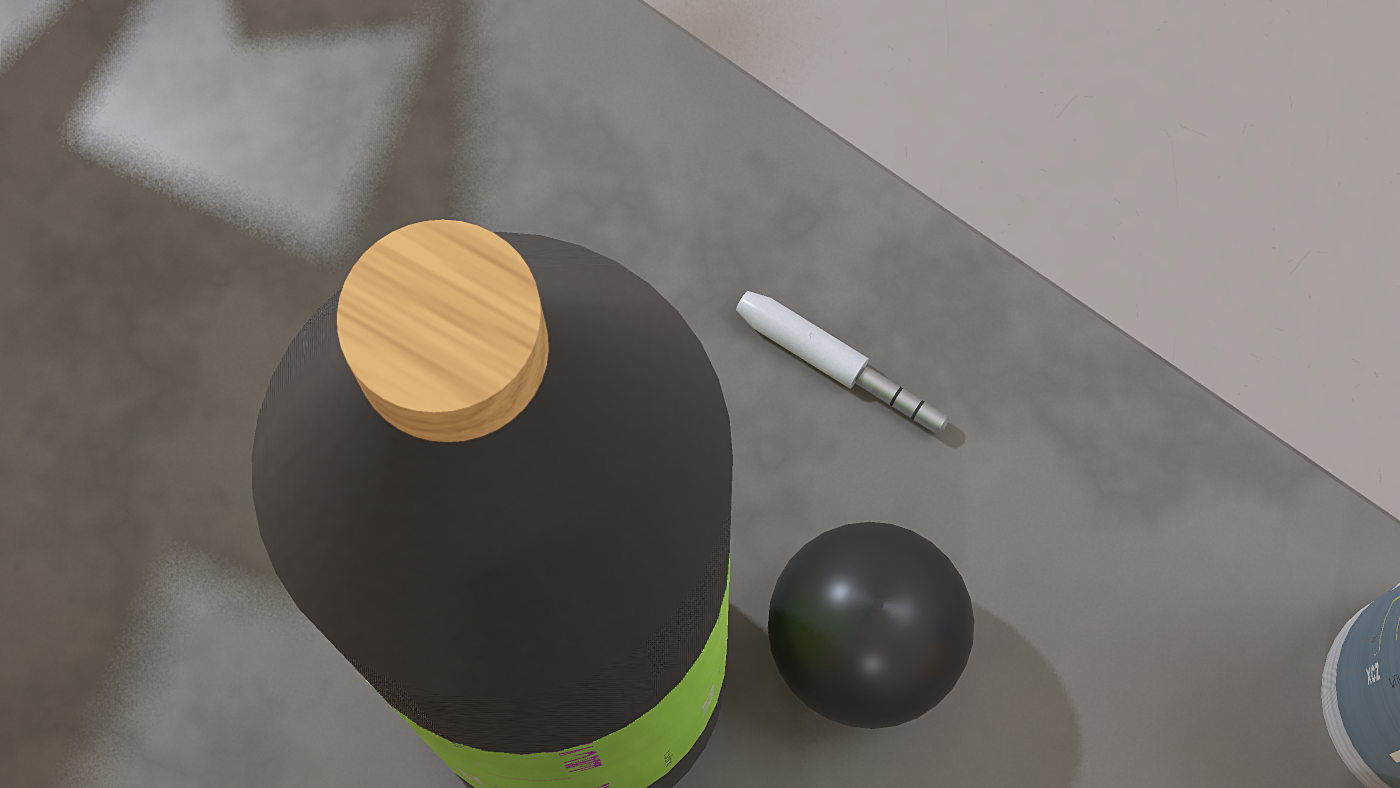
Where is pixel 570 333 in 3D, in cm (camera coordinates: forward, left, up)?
(34.3, 2.1, 1.0)

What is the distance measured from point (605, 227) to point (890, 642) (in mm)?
169

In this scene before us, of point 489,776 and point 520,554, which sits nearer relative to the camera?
point 520,554

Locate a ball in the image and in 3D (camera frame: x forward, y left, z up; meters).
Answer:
(870, 625), at (0.554, -0.045, -0.061)

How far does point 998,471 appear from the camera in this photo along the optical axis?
62.4 centimetres

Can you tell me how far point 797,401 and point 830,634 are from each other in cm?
9.6

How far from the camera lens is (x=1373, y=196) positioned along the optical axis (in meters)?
1.411

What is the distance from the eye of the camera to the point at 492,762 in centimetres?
46.5

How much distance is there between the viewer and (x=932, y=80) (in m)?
1.437

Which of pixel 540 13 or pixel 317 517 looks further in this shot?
pixel 540 13

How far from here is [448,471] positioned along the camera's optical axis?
1.088ft

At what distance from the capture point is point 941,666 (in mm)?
562

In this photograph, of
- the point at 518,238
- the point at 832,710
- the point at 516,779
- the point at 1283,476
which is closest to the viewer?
the point at 518,238

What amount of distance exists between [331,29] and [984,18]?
2.804 feet

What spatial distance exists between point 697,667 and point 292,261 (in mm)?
243

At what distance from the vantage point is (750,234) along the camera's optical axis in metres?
0.647

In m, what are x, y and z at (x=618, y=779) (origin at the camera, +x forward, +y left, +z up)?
(0.518, 0.020, -0.095)

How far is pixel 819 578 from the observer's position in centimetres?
56.3
